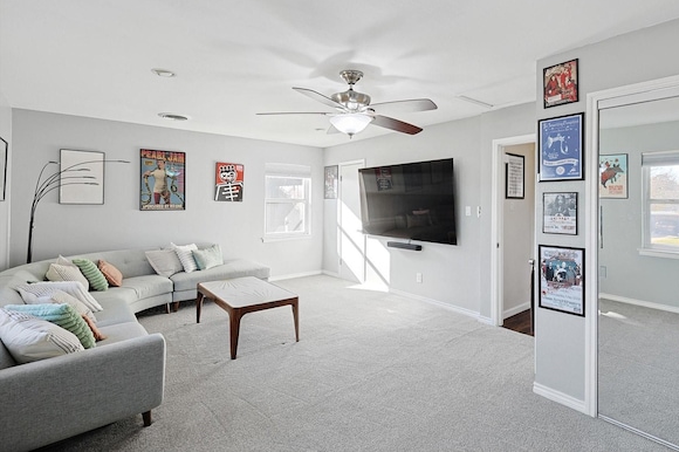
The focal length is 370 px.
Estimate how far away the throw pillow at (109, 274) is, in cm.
409.0
